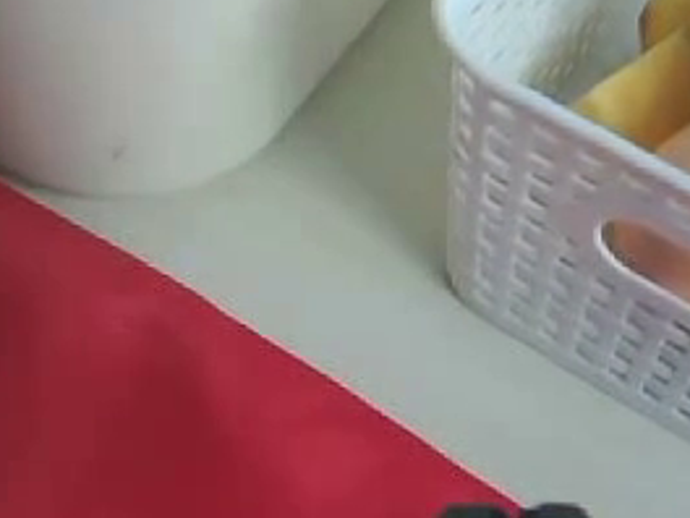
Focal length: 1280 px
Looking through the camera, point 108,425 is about 28 centimeters away.
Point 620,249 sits 25 centimeters from the camera.
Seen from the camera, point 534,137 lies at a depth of 23 centimeters.
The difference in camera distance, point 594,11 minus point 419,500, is 6 centimeters.
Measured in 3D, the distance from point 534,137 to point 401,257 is 8 centimeters.
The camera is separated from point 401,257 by 31 centimeters.
